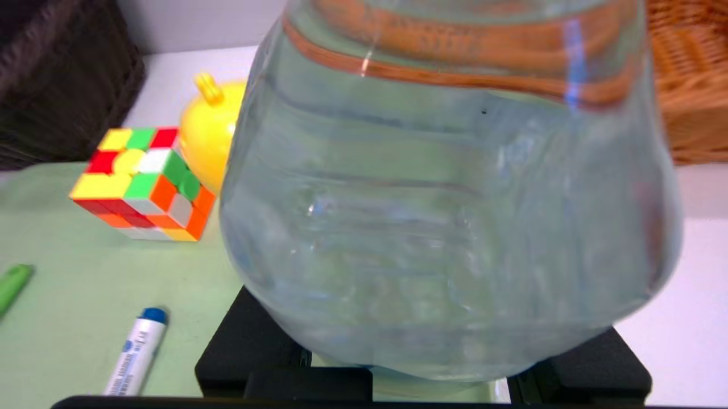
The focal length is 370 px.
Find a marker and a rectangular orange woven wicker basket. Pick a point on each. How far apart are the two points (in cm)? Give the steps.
Marker: pixel (125, 384), depth ≈ 19.8 cm
Rectangular orange woven wicker basket: pixel (689, 21), depth ≈ 27.6 cm
Difference in the image plane ≈ 44.0 cm
Depth difference = 27.6 - 19.8 = 7.8 cm
Distance = sqrt(difference in the image plane^2 + depth difference^2) = sqrt(44.0^2 + 7.8^2) = 44.7 cm
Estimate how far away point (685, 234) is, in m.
0.221
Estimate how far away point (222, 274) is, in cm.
24.7
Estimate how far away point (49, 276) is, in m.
0.266
